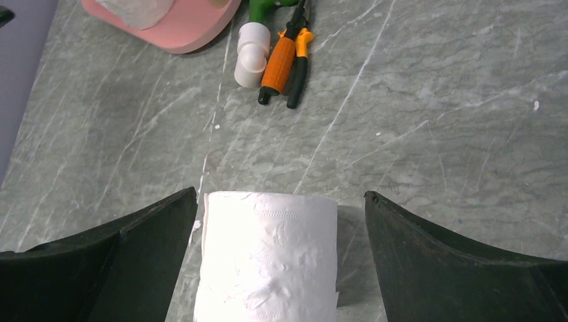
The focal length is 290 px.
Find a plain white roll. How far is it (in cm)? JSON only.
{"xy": [268, 241], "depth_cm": 20.1}
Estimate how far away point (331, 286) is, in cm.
22.7
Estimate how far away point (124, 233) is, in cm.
8.8
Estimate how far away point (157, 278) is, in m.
0.11
